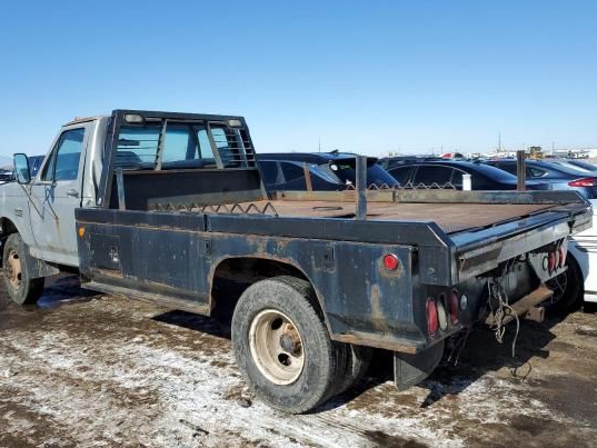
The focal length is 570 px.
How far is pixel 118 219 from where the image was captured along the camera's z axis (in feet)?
15.6

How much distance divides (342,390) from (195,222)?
1.56 m

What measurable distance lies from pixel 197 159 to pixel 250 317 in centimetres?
293

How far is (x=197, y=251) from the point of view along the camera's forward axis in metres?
4.15

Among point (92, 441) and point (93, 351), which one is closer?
point (92, 441)

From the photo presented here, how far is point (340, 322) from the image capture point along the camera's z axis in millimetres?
3341

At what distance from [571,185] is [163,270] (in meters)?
10.2

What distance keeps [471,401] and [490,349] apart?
3.72 feet

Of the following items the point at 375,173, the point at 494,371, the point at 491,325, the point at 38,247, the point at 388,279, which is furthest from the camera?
the point at 375,173

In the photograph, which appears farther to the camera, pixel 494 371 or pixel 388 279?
pixel 494 371

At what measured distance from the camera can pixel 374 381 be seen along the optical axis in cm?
434

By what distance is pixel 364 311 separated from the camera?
3177 millimetres

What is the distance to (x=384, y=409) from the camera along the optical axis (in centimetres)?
386

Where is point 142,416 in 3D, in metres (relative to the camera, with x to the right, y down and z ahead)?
(-1.07, 1.32, 3.88)

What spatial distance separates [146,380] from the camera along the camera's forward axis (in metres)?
4.53

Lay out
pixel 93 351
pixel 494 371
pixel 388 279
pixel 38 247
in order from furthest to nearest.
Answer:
pixel 38 247
pixel 93 351
pixel 494 371
pixel 388 279

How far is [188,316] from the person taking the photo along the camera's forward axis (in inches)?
253

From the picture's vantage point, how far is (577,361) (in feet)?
15.3

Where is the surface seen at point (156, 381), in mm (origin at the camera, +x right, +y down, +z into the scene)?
(-1133, 1257, 4501)

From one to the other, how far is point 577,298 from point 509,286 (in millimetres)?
2409

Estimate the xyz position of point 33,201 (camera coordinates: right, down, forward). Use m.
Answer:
(-2.96, -0.25, 6.37)

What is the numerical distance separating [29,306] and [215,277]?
4.11 metres

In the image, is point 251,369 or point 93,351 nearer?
point 251,369
